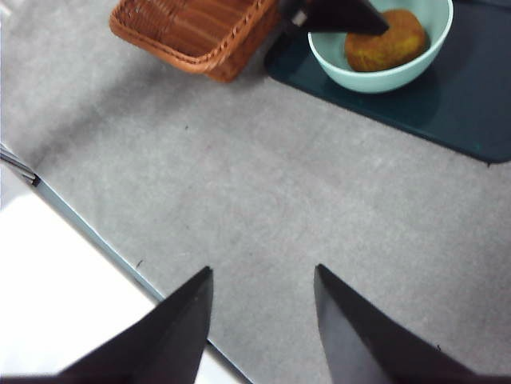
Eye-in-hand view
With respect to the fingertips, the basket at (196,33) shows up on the left side of the frame.
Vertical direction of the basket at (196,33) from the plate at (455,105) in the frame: up
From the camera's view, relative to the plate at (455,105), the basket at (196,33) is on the left.
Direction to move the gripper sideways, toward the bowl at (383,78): right.
